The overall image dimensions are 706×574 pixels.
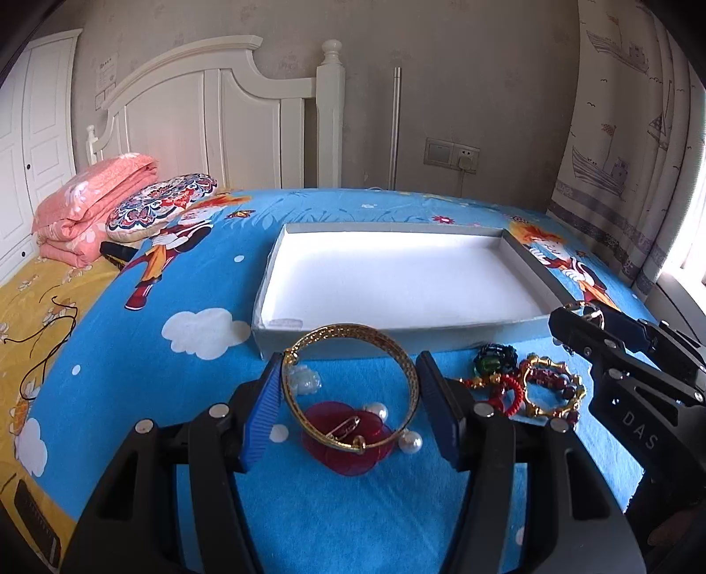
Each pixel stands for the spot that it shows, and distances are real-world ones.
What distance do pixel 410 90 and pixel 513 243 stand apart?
64.6 centimetres

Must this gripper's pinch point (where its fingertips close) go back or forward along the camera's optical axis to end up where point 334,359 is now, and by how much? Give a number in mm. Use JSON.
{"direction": "forward", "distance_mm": 60}

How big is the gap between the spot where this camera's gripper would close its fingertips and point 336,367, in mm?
61

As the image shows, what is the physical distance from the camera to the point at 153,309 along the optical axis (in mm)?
223

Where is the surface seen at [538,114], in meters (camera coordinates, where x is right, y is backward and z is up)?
(0.595, -0.579, 0.563)

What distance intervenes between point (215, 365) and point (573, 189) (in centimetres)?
76.6

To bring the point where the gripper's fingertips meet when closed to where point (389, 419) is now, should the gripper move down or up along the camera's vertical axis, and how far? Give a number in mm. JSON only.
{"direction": "down", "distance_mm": 46}

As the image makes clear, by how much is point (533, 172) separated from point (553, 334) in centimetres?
85.5

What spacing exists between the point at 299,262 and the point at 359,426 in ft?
0.62

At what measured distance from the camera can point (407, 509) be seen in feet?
0.36

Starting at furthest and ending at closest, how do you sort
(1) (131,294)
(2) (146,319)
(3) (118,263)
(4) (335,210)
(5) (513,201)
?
(5) (513,201), (3) (118,263), (4) (335,210), (1) (131,294), (2) (146,319)

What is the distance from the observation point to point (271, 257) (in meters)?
0.24

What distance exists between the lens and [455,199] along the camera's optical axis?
0.53 meters

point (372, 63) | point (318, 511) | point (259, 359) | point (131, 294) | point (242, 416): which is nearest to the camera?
point (242, 416)

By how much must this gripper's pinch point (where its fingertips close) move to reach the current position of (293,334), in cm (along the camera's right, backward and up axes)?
(-3.7, -4.0, 0.6)

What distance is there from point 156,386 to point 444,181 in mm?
889

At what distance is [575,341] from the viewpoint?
109 mm

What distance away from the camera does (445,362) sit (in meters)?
0.19

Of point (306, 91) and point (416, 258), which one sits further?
point (306, 91)

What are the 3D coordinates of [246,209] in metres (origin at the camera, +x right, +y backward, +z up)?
(-0.176, -0.415, 0.135)

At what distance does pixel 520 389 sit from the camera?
0.484 feet

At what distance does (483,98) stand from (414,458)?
3.001ft

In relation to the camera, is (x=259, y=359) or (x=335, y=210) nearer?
(x=259, y=359)

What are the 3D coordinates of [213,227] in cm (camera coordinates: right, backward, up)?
(-21.0, -36.7, 9.6)

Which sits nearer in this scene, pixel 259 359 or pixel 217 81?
pixel 259 359

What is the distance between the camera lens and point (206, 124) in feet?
2.50

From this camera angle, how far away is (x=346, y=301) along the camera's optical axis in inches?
9.53
